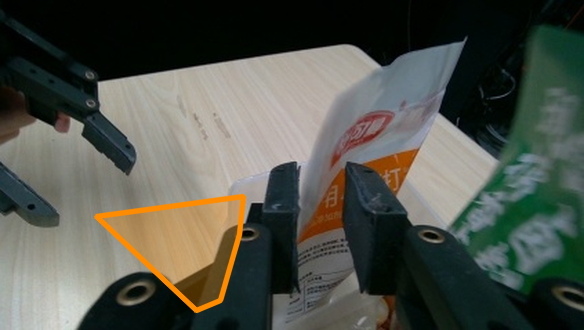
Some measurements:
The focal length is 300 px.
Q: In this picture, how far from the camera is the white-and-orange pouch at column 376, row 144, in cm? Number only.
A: 12.3
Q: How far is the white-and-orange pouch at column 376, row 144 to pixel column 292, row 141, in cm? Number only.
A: 25.4
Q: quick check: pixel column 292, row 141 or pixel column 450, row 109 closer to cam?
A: pixel column 292, row 141
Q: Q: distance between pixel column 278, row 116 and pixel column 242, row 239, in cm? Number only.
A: 34.7
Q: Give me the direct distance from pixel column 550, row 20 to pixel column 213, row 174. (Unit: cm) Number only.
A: 174.1
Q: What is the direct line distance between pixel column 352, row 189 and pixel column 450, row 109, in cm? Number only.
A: 143.4
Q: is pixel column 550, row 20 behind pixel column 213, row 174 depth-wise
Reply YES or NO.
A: YES
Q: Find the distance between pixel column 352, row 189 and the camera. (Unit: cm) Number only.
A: 8.9
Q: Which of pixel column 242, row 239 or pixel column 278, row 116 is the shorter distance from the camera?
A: pixel column 242, row 239
